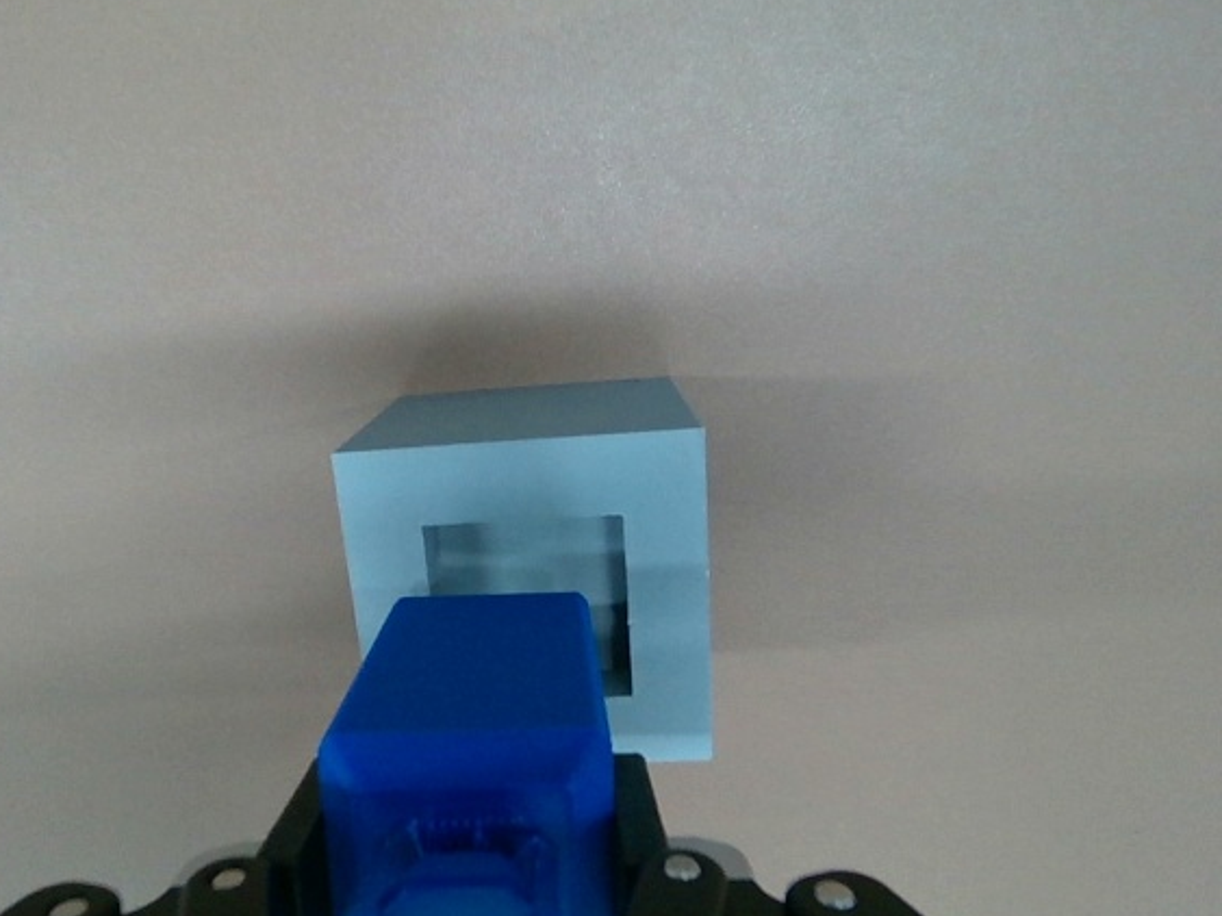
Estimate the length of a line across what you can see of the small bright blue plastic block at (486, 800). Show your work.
True span ≈ 4.5 cm
Edges: (323, 804), (614, 797)
Span in pixels = √((614 - 323)² + (804 - 797)²) = 291 px
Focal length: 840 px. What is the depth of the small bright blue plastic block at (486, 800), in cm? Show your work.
Distance from the camera = focal length · true span / span in pixels = 840 · 4.5 / 291 = 13.0 cm
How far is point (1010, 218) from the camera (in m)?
0.256
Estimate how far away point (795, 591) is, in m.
0.293
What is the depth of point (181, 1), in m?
0.249
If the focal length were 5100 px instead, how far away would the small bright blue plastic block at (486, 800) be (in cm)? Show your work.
Distance from the camera = focal length · true span / span in pixels = 5100 · 4.5 / 291 = 78.9 cm
